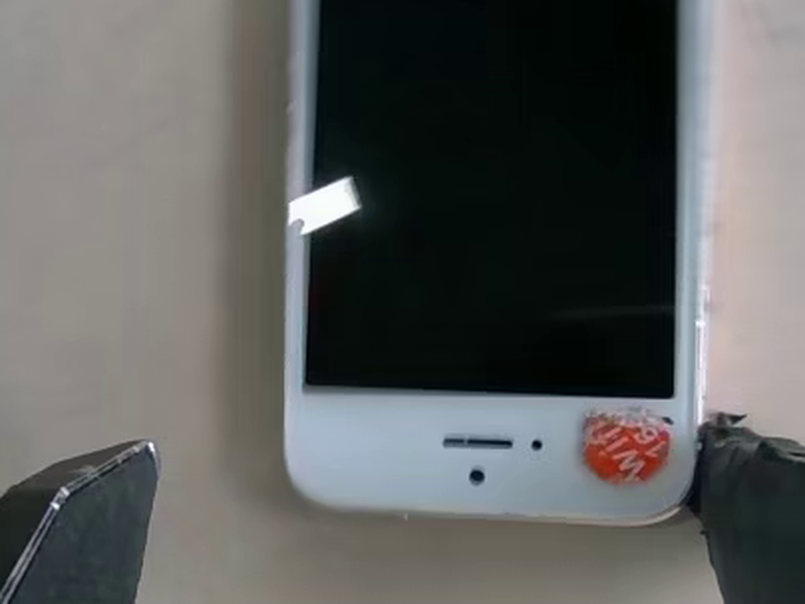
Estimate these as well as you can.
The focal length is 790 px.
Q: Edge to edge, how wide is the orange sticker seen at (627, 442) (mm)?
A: 11 mm
